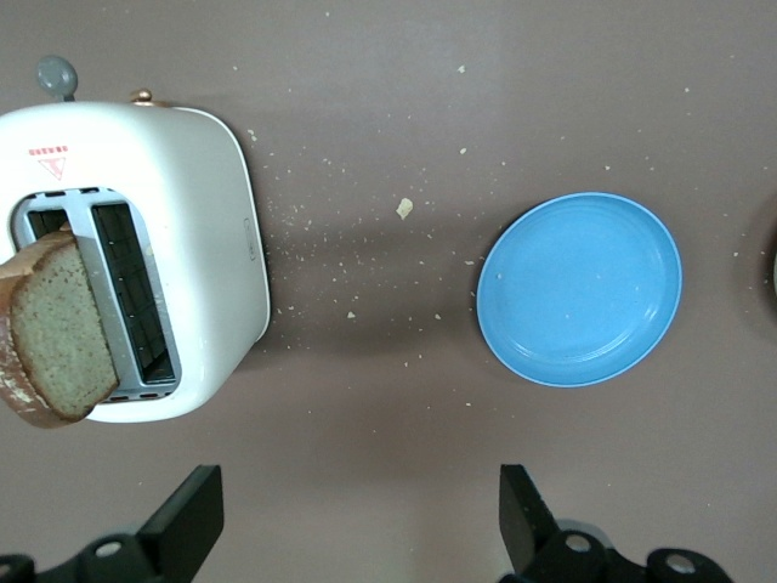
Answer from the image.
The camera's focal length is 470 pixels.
left or right to line up w/ the toaster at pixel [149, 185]? -> Left
How far to go forward till I'm level with the slice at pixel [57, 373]? -> 11.2 cm
What is the forward (approach-axis) distance from the jaw tips to the plate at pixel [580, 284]? -> 31.2 cm
Relative to the hand, does the plate fall on the left or right? -> Right
Determine if the end effector, advanced 30 cm along its pointing direction, would still be short of the toaster. (Y/N) -> N
Gripper-to-slice alignment offset, please. -> Left: 18.8 cm; up: 0.7 cm
What's the vertical misalignment between the gripper heading and the plate, seen in the wrist cam? -> Up: 4.7 cm
